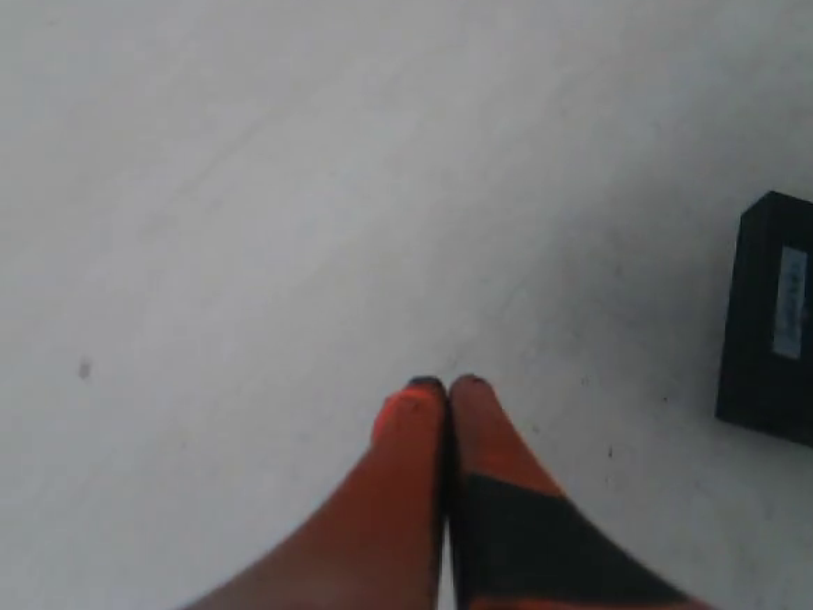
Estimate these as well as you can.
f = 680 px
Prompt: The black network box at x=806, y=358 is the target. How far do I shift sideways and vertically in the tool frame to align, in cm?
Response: 11.6 centimetres right and 4.2 centimetres down

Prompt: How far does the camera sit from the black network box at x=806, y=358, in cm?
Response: 22.5 centimetres

